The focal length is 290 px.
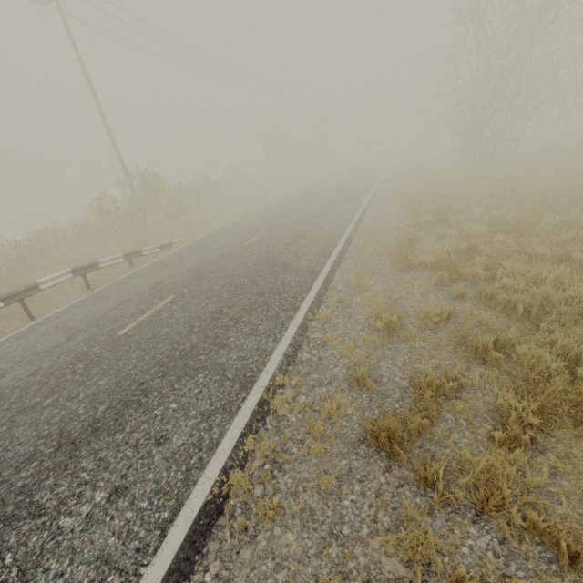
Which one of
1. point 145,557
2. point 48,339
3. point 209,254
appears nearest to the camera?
point 145,557

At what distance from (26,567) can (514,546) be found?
166 inches

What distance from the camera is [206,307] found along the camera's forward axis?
668 cm

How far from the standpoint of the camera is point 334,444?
3436 mm

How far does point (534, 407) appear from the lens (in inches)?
122

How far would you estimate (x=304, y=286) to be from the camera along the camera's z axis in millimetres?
7070

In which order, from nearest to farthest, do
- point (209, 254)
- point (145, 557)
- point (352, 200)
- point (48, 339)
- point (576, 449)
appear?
point (145, 557) → point (576, 449) → point (48, 339) → point (209, 254) → point (352, 200)

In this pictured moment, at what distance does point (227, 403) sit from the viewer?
405 centimetres

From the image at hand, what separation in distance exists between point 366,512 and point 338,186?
21.3 m

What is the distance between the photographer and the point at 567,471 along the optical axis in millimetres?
2836

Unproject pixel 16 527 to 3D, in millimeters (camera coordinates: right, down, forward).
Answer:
(-2738, 2357, 2906)

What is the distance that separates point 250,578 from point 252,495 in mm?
660

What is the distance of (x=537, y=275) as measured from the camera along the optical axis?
5609 millimetres

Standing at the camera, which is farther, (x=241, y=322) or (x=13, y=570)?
(x=241, y=322)

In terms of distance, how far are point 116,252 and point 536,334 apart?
15.0 meters

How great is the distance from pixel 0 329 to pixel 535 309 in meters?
12.7

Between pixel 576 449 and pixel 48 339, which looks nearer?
pixel 576 449

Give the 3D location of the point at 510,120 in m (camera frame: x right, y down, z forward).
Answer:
(12.89, -10.05, 17.16)

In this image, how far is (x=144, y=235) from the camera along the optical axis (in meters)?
14.1

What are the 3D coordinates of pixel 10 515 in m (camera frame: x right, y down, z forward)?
(-2.92, 2.32, 3.03)

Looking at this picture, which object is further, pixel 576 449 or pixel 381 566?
pixel 576 449
